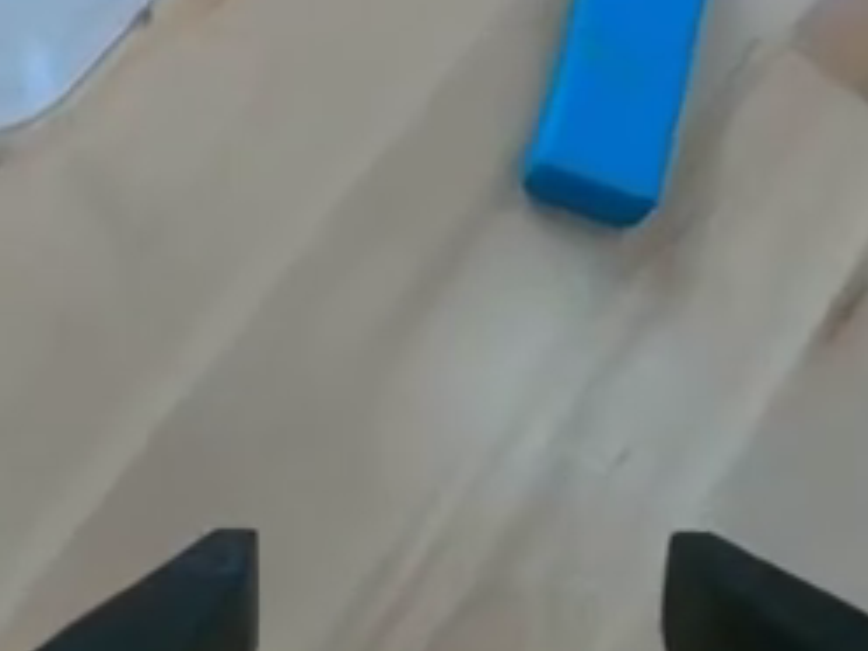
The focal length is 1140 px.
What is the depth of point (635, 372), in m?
0.223
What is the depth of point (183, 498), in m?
0.205
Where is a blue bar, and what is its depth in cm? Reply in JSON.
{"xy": [628, 36], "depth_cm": 22.2}
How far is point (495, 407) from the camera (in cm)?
21.7
